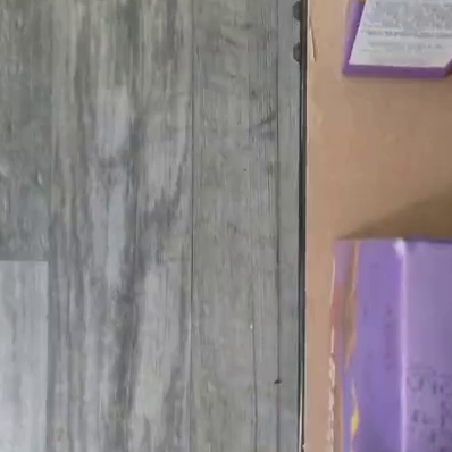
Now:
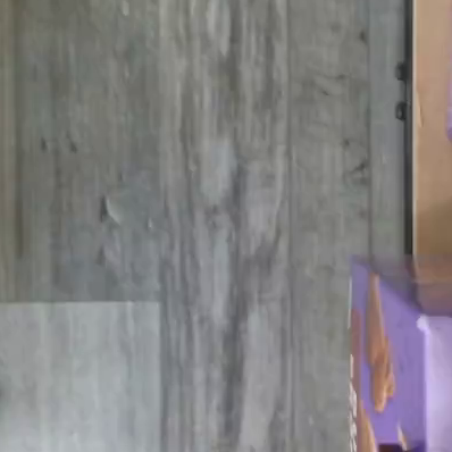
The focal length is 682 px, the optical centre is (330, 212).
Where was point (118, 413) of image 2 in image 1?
[2, 380]
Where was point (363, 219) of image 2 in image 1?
[271, 175]
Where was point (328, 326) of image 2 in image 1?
[231, 288]
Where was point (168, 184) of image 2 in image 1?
[61, 136]
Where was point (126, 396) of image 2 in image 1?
[11, 362]
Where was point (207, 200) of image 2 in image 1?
[102, 153]
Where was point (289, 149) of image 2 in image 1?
[191, 100]
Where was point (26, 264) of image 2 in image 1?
out of view
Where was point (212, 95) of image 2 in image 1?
[110, 43]
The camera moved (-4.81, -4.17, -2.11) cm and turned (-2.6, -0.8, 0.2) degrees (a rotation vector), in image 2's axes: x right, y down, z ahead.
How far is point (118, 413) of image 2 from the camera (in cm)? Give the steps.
In image 1: (2, 380)
Lens distortion: small
Corrected for the turn = (2, 380) rotated by (2.6, 0.8, -0.2) degrees = (17, 348)
Disparity in x = 17 - 118 = -101 px
Pixels from centre = 17 - 330 = -313 px
Depth = (focal length · move right - pixels from centre · move ahead) / disparity = (682 · (-4.81) - (-313) · (-2.11)) / (-101) = (-3280.42 - 660.43) / (-101) = -3940.85 / (-101) = 39.0 cm
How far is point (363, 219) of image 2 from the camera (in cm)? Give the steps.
In image 1: (271, 175)
Lens distortion: small
Corrected for the turn = (271, 175) rotated by (2.6, 0.8, -0.2) degrees = (280, 144)
Disparity in x = 280 - 363 = -83 px
Pixels from centre = 280 - 330 = -50 px
Depth = (focal length · move right - pixels from centre · move ahead) / disparity = (682 · (-4.81) - (-50) · (-2.11)) / (-83) = (-3280.42 - 105.5) / (-83) = -3385.92 / (-83) = 40.8 cm
